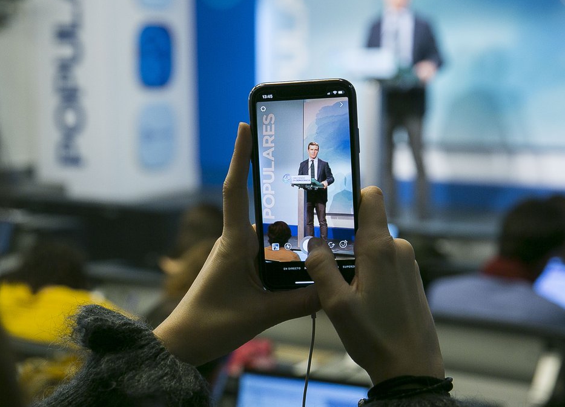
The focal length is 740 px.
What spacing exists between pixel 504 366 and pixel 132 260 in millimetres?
4433

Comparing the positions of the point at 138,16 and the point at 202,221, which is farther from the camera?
the point at 138,16

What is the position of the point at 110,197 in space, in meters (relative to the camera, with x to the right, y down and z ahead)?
(-1.43, -0.05, 6.11)

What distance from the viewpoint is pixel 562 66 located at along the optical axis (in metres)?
5.36

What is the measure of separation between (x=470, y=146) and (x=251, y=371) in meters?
4.55

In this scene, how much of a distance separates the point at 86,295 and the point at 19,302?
21cm

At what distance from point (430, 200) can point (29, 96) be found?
3766mm

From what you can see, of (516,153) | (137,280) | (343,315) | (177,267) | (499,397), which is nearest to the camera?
(343,315)

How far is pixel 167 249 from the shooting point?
5819mm

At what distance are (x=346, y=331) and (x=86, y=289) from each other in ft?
5.97

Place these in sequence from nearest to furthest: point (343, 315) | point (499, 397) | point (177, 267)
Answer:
point (343, 315)
point (499, 397)
point (177, 267)

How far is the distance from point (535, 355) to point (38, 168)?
561 cm

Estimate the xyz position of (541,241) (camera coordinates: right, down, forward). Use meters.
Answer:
(0.87, 0.13, 2.49)

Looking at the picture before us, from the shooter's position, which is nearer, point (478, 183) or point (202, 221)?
point (202, 221)

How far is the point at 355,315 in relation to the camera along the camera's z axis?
643 millimetres

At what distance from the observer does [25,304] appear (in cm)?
208

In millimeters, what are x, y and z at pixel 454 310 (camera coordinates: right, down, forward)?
(502, 312, 2158)

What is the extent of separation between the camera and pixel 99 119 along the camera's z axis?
6.04 metres

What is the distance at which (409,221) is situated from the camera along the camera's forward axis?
17.1 ft

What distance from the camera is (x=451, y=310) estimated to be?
6.79ft

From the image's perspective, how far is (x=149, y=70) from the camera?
6.25 m

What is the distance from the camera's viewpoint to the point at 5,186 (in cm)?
52

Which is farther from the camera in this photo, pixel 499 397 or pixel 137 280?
pixel 137 280
